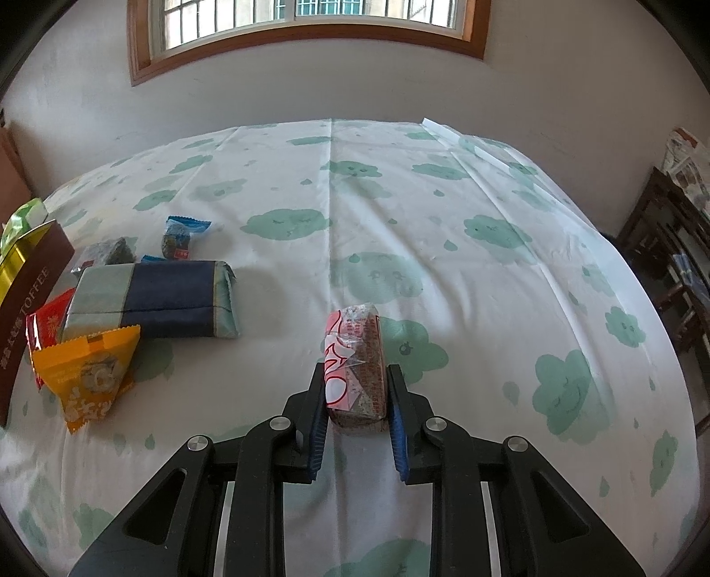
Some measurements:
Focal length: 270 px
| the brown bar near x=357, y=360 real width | 24 millimeters. |
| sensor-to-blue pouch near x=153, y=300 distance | 127 millimeters. |
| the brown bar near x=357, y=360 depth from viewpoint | 104 millimeters. |
